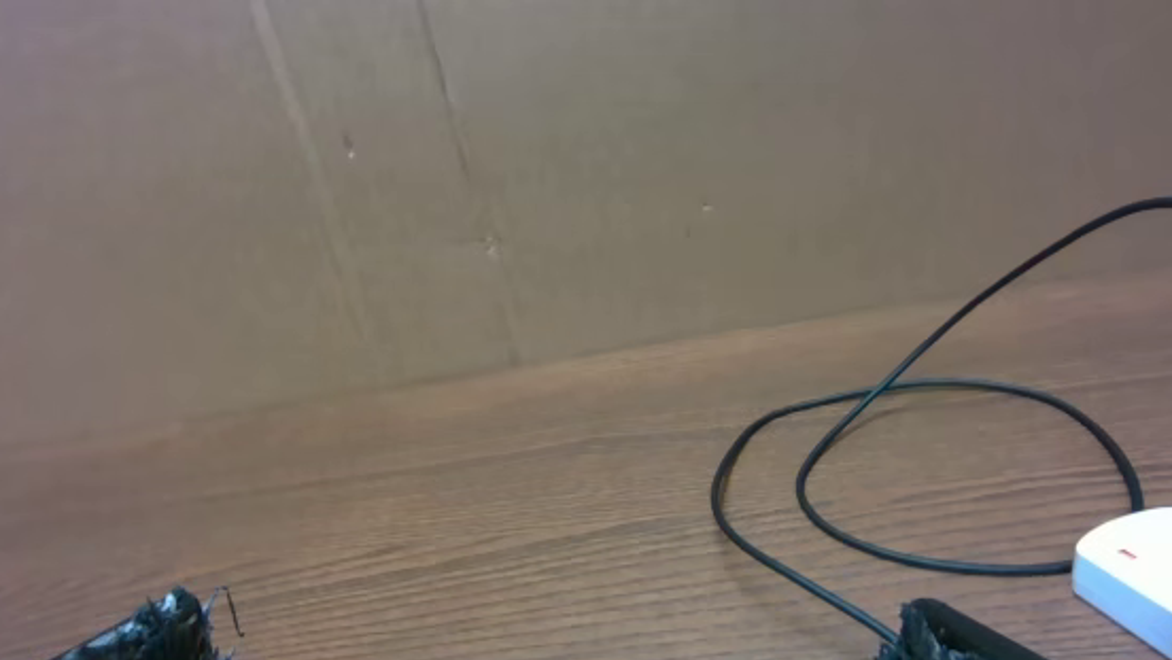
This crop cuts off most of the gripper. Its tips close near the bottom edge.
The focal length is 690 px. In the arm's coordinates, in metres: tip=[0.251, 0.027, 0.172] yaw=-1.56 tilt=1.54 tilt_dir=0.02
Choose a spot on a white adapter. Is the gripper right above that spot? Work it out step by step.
White adapter: pixel (1162, 561)
Where the gripper would land: below the picture
Offset right in the picture ~ 0.208 m
Offset up in the picture ~ 0.146 m
Picture right, in the arm's axes = (cos(yaw), sin(yaw)) = (cos(-1.56), sin(-1.56)) = (0.011, -1.000)
Picture up, in the arm's axes = (-sin(yaw), cos(yaw)) = (1.000, 0.011)
Move = offset right * picture right + offset up * picture up = 0.208 * (0.011, -1.000) + 0.146 * (1.000, 0.011) = (0.148, -0.206) m
New position = tip + move = (0.251, 0.027) + (0.148, -0.206) = (0.399, -0.179) m
Distance to move = sqrt(0.148**2 + (-0.206)**2) = 0.254 m
Lined up (within 0.02 m)? 0.254 >= 0.02, so no
